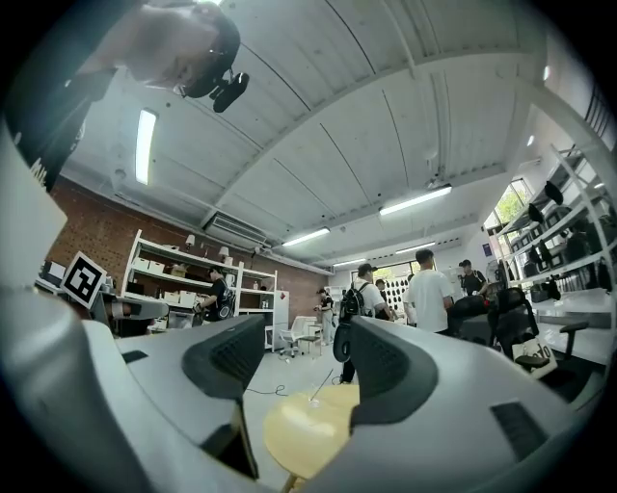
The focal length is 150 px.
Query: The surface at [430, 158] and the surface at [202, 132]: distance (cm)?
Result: 283.4 centimeters
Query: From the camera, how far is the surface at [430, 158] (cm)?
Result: 130.2 centimeters
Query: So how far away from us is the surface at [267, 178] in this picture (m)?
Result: 2.152 meters
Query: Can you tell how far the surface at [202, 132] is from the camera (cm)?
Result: 131.3 centimeters
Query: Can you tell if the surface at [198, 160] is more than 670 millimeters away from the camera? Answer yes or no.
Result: yes
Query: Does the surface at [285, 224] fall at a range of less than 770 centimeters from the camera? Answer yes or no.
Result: yes
